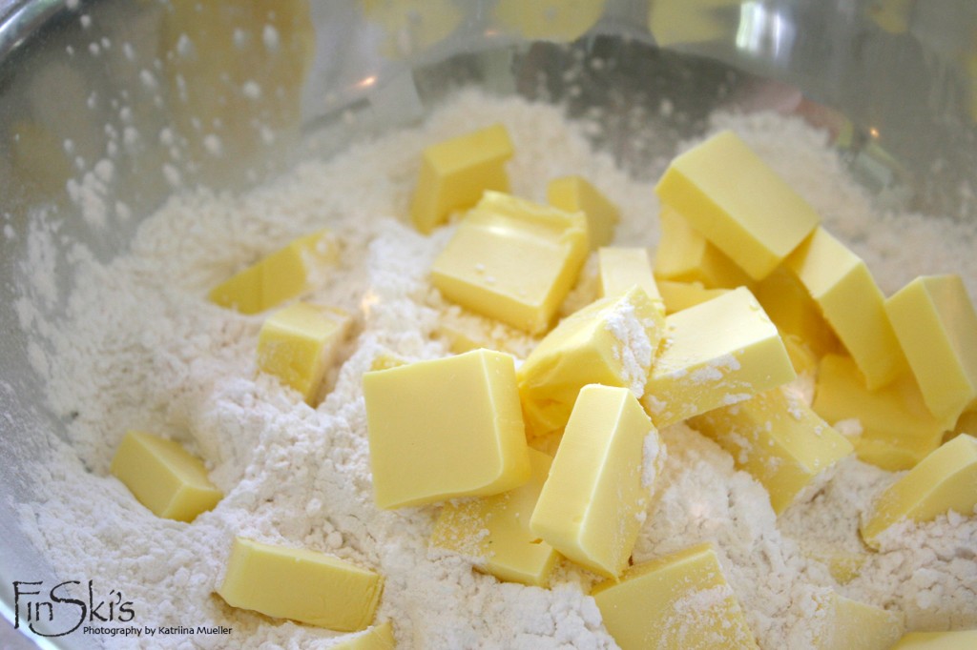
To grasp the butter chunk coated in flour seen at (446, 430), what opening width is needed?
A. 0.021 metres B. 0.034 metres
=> A.
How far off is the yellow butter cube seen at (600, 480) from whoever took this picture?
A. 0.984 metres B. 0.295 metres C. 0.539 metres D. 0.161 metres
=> D.
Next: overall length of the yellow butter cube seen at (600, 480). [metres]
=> 0.024 metres
